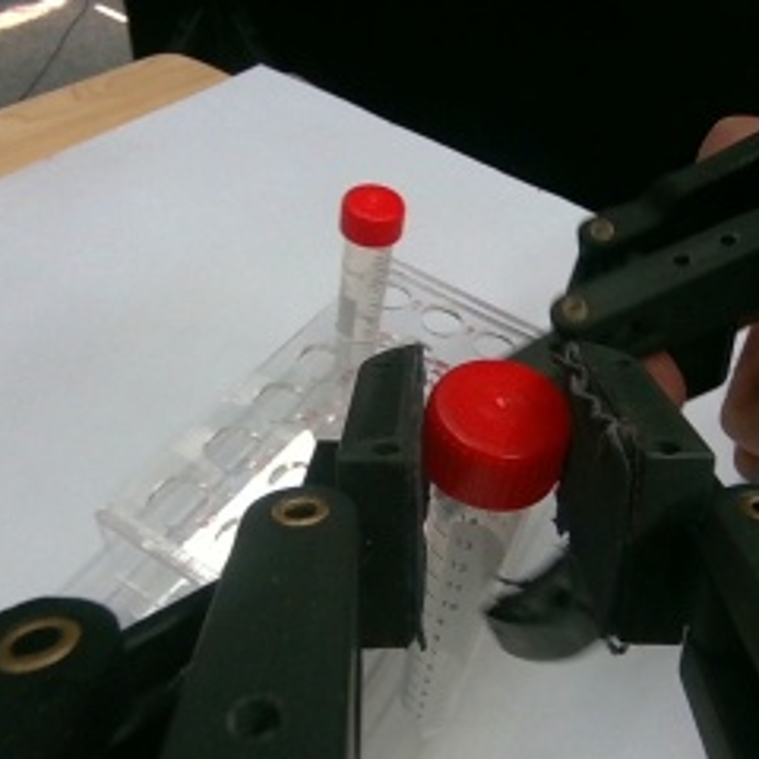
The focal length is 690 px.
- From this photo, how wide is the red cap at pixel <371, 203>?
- Approximately 1.9 cm.
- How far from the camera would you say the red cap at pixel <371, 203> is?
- Approximately 22.0 cm.
